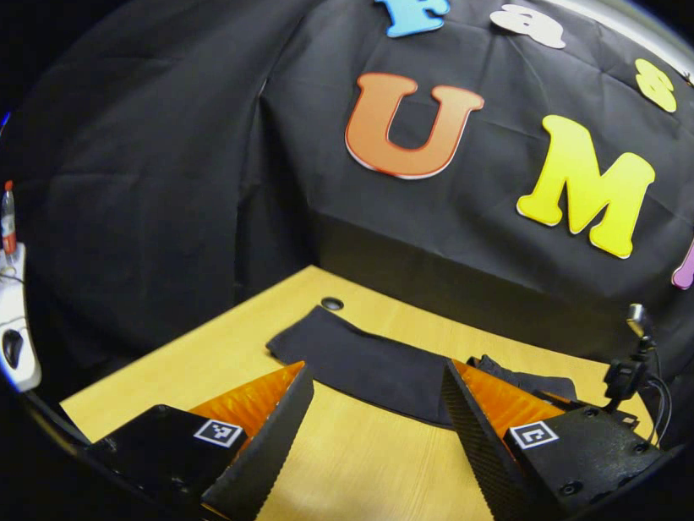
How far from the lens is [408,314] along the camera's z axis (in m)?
0.640

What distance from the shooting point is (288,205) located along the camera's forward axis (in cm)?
73.1

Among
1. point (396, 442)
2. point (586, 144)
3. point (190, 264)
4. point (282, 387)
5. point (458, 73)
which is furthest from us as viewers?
point (190, 264)

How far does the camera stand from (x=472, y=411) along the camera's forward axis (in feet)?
0.277

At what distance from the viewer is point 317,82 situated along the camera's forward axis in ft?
1.958

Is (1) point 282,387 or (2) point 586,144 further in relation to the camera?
(2) point 586,144

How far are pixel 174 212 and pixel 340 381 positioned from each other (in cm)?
59.0

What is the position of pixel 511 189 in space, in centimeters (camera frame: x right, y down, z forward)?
(36.0, -18.2, 50.1)

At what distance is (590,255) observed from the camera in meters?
0.445

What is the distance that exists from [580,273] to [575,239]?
94 millimetres

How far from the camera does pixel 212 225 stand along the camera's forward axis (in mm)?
682

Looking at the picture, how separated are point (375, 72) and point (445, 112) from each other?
24.7 centimetres

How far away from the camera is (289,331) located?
445 mm

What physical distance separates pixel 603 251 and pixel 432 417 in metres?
0.568

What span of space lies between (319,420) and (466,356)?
0.356m

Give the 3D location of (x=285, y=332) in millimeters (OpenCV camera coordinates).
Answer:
(-107, 138, 439)

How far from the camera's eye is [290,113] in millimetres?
626

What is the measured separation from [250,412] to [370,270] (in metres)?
0.620

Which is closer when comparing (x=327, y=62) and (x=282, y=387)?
(x=282, y=387)

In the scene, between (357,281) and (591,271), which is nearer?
(591,271)

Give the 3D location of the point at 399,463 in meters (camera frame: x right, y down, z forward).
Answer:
(0.051, 0.276, 0.238)

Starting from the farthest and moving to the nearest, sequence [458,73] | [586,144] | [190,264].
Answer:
[190,264]
[458,73]
[586,144]

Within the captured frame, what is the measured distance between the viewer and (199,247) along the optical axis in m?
0.673
